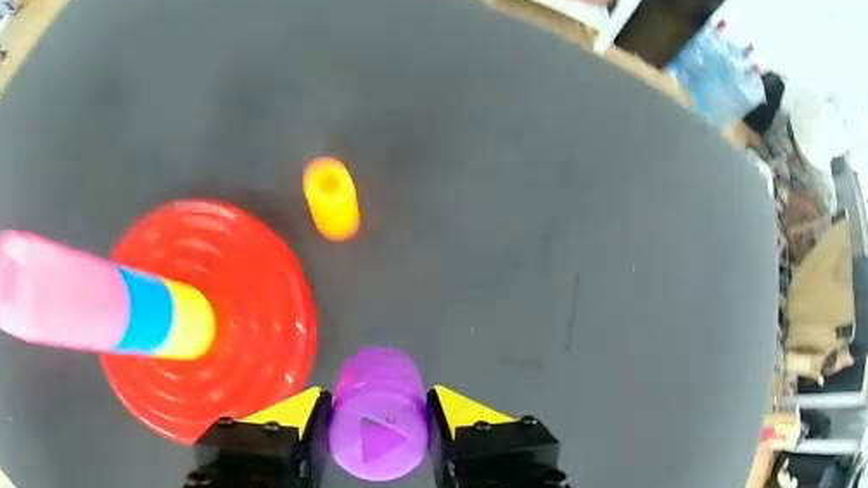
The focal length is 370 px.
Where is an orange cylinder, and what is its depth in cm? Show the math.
Position in the image: (327, 180)
Opposite edges: (307, 205), (354, 193)
Apparent size = √((354 - 307)² + (205 - 193)²) = 49 px
True size ≈ 2.9 cm
Depth = focal length · true size / apparent size = 370 · 2.9 / 49 = 21.9 cm
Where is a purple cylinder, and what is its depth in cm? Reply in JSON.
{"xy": [381, 414], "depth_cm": 8.8}
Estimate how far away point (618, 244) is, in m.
0.261
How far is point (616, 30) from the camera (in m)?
1.014
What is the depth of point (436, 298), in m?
0.247
